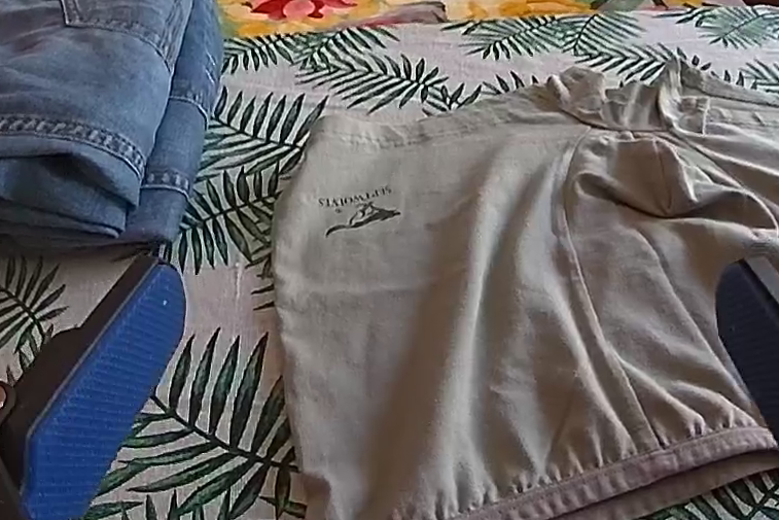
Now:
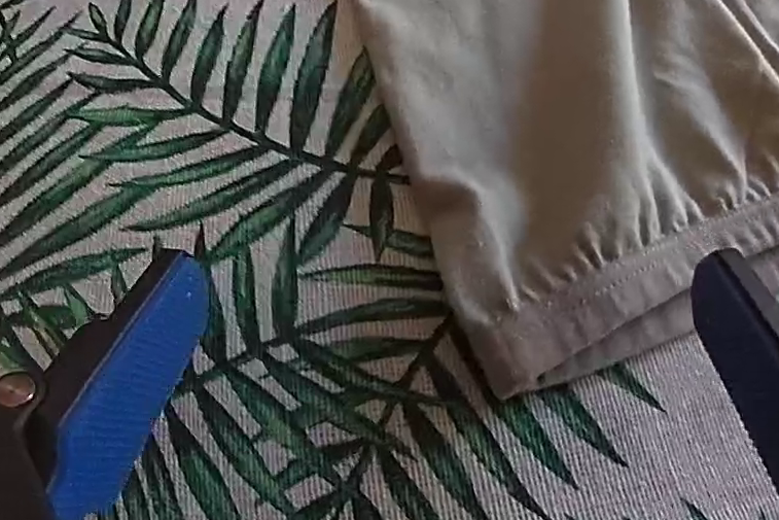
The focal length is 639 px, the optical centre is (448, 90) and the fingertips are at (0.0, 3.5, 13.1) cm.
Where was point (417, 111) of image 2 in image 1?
[307, 424]
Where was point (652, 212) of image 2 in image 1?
[451, 498]
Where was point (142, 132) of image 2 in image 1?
[138, 428]
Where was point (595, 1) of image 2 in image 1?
[448, 331]
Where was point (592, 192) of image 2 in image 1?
[403, 487]
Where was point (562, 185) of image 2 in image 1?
[391, 478]
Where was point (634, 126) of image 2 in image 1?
[450, 436]
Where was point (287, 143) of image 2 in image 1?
[228, 441]
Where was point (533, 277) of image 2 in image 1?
out of view
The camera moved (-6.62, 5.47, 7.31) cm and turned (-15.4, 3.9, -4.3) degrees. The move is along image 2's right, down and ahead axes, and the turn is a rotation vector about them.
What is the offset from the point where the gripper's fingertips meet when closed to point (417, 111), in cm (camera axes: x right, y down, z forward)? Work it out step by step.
In image 1: (307, 424)
Lens distortion: too large to triangulate
Depth by eye: about 15.6 cm
Right of the camera = (x - centre x) * depth / focal length = (417 - 448) * 15.6 / 639 = -0.8 cm
Down from the camera = (y - centre y) * depth / focal length = (111 - 90) * 15.6 / 639 = 0.5 cm
Offset = (right, down, depth) - fingertips = (-0.8, 0.5, 15.6) - (0.0, 3.5, 13.1) = (-0.8, -3.0, 2.5) cm
Is that point where the fingertips would close? no
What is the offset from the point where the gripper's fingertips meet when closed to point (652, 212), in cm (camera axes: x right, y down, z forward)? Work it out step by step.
In image 1: (451, 498)
Lens distortion: noticeable, but triangulation still works here
With the camera's turn undone = (451, 498) rotated by (15.4, -3.9, 4.3) degrees = (388, 286)
Disparity in x = 388 - 652 = -264 px
Pixels from centre = 388 - 448 = -60 px
Depth = (focal length * move right - pixels from centre * move ahead) / disparity = (639 * (-6.62) - (-60) * 7.31) / (-264) = (-4230.18 - (-438.6)) / (-264) = -3791.58 / (-264) = 14.4 cm
Right of the camera: about 4.8 cm
Down from the camera: about 2.9 cm
Offset = (right, down, depth) - fingertips = (4.8, 2.9, 14.4) - (0.0, 3.5, 13.1) = (4.8, -0.6, 1.3) cm
Is that point where the fingertips would close? maybe
